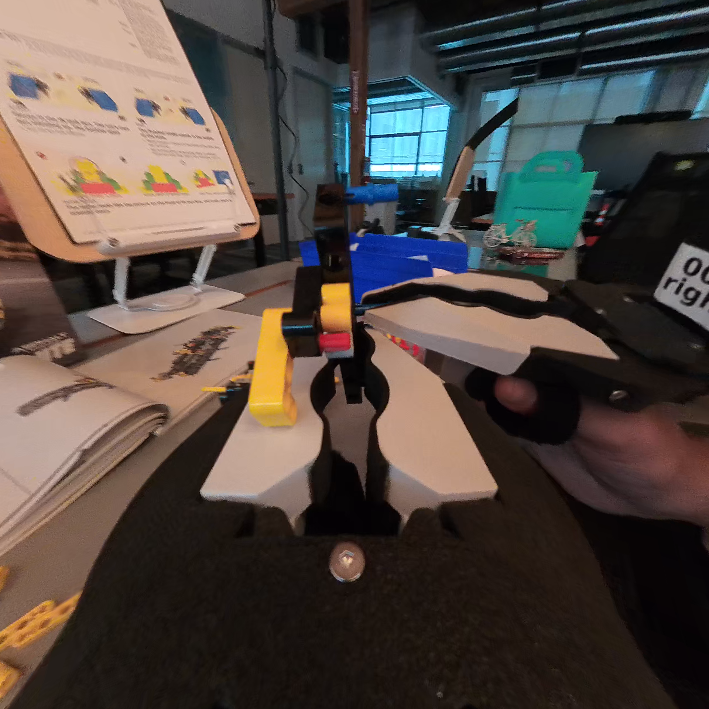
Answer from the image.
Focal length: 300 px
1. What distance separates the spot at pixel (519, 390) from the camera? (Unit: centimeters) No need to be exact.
It's roughly 13 centimeters from the lens.
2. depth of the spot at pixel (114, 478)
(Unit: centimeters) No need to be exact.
That's 24 centimeters.
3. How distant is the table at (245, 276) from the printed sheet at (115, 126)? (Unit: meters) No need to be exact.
My estimate is 0.37 meters.
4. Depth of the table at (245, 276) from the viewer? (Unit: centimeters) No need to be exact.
The table at (245, 276) sits about 76 centimeters away.
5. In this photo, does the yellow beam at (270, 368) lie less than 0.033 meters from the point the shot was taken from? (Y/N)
N
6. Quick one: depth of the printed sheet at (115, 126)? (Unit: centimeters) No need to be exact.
41 centimeters from the camera.
